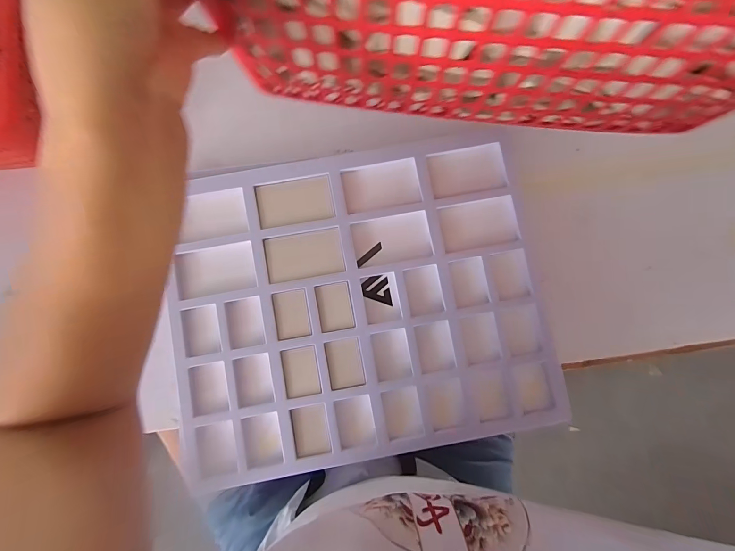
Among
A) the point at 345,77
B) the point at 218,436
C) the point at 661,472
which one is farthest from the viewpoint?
the point at 661,472

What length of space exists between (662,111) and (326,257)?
322mm

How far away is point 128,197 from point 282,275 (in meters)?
0.240

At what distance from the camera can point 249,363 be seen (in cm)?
38.7

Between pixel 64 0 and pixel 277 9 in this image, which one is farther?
pixel 277 9

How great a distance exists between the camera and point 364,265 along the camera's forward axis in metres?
0.405

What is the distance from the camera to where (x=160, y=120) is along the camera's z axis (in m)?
0.157

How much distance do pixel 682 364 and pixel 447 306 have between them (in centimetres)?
117.6

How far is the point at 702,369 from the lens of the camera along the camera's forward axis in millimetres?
1055

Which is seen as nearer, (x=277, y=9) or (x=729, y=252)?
(x=277, y=9)

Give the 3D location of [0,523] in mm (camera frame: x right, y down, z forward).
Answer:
(-167, 113, 155)

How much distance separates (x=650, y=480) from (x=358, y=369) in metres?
1.231

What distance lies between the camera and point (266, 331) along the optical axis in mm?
388

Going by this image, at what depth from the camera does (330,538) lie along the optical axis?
0.220m

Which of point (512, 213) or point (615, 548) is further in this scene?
point (512, 213)

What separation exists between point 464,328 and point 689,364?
1.146 meters

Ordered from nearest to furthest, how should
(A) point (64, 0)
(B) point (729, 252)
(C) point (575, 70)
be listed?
(A) point (64, 0) < (C) point (575, 70) < (B) point (729, 252)

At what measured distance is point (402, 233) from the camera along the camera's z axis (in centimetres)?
41.1

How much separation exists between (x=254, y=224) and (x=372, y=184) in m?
0.148

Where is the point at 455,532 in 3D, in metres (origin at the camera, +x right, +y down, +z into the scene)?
(0.060, 0.176, 0.236)

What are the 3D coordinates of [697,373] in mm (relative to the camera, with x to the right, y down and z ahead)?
(1013, 301, 1070)

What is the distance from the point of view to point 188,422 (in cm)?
37.8

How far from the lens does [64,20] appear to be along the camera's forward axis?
0.418 ft
